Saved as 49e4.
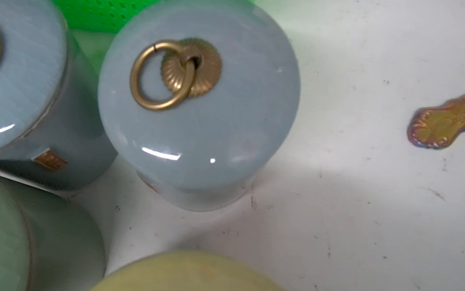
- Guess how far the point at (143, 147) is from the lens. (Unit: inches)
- 3.8 inches.
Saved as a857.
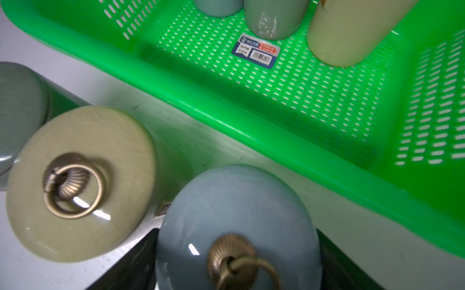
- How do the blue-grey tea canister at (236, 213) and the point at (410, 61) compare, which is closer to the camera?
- The blue-grey tea canister at (236, 213).
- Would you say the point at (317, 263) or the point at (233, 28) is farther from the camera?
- The point at (233, 28).
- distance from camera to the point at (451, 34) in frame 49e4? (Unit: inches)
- 9.4 inches.
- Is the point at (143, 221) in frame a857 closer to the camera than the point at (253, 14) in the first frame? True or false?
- True.
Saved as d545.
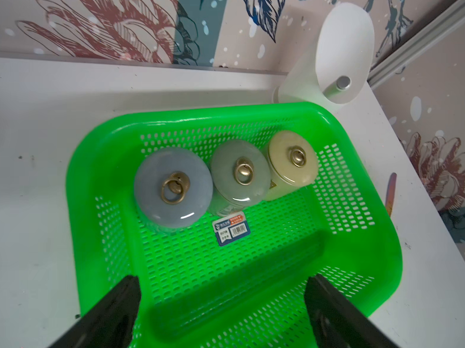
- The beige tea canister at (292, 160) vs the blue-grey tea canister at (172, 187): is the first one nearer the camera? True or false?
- False.
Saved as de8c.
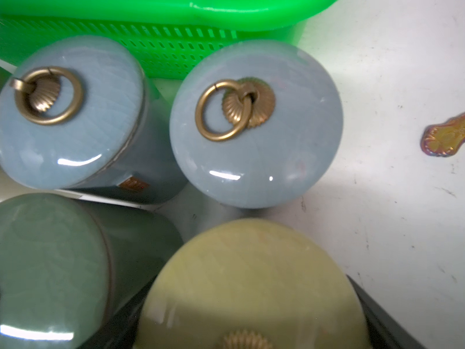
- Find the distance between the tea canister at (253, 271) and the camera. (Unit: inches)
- 2.5 inches.
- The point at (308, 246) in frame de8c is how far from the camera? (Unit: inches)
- 2.7 inches.
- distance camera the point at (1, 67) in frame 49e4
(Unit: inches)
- 3.8 inches.
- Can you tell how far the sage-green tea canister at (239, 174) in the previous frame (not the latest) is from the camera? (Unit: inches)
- 8.9 inches.
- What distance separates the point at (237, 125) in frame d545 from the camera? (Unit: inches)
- 10.4 inches.
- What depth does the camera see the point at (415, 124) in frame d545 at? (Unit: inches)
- 24.6 inches.
